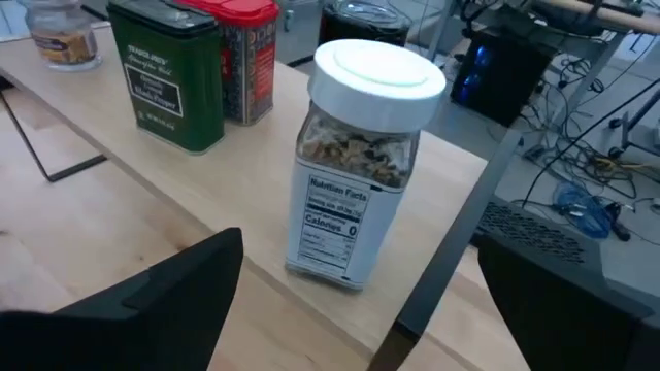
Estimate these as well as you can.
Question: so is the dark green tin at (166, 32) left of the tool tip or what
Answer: Yes.

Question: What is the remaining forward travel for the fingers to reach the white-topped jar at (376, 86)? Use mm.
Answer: 9

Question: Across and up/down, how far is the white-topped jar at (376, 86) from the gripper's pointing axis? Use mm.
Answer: right: 3, up: 49

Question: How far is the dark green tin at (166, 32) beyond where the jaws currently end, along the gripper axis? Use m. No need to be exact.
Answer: 0.10

